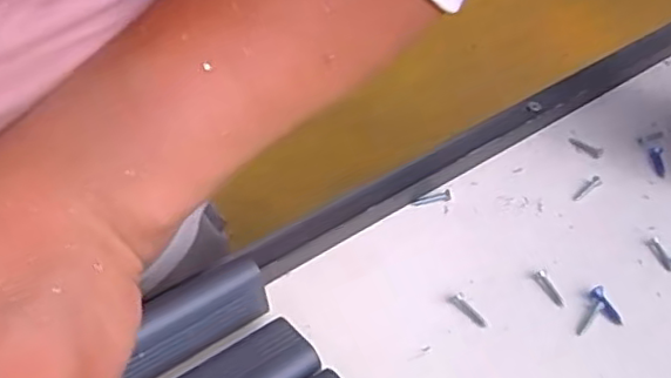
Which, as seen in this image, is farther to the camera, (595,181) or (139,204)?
(595,181)

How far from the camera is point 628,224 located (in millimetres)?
346

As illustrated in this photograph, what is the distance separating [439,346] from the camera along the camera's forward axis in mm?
291

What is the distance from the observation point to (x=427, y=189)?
35.8 cm

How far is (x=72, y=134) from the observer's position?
0.810 ft

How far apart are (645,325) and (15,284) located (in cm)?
24.4

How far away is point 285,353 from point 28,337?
3.80 inches

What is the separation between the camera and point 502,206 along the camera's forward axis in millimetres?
352

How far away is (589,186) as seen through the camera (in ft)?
1.187

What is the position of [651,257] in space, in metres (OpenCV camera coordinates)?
(0.149, 0.032, 0.328)

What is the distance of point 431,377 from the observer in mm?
278

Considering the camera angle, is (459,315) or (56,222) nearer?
(56,222)

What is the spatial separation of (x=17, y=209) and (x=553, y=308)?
212mm

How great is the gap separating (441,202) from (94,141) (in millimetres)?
169

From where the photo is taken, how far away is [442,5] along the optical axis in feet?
0.987

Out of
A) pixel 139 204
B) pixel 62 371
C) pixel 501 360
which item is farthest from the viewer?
pixel 501 360

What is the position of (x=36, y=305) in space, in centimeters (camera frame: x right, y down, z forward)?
(-8.5, 3.4, 21.0)

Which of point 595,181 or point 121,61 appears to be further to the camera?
point 595,181

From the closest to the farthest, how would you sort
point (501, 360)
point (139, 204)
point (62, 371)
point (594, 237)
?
point (62, 371) < point (139, 204) < point (501, 360) < point (594, 237)

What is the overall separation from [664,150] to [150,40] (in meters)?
0.270

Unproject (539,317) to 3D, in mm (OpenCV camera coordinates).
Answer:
(89, 56, 302)

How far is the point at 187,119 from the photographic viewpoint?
0.258 metres

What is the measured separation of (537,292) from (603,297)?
28mm
